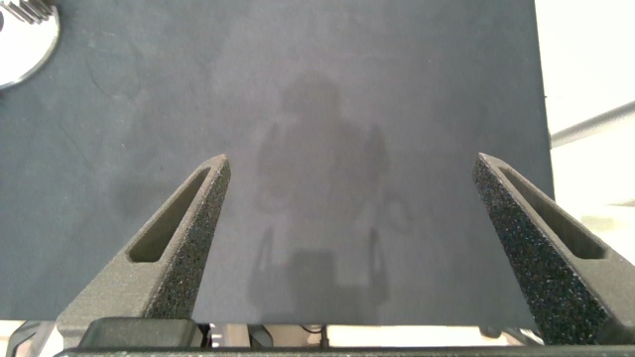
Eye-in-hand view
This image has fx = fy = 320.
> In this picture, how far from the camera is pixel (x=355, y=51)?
Around 35 cm.
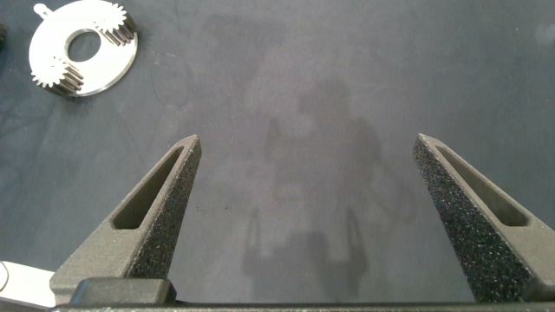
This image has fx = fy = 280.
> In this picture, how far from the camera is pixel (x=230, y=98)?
Around 35 cm.
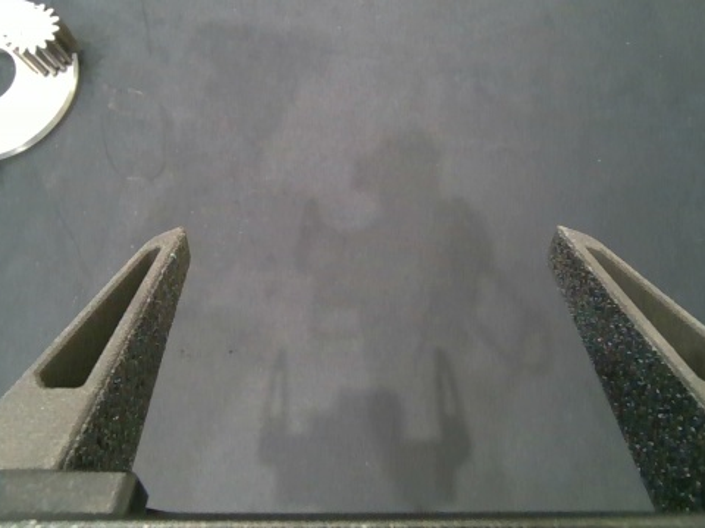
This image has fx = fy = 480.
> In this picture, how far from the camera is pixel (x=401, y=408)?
Around 31 cm.
